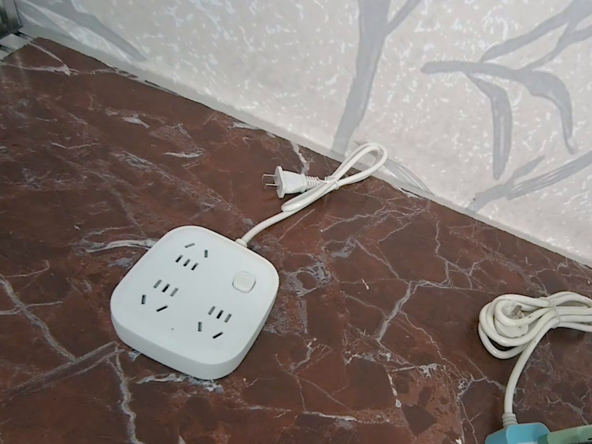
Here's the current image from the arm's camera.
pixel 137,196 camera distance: 399 mm.
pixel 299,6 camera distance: 437 mm.
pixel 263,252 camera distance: 388 mm.
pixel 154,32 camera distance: 509 mm.
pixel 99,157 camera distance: 419 mm.
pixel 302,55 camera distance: 468 mm.
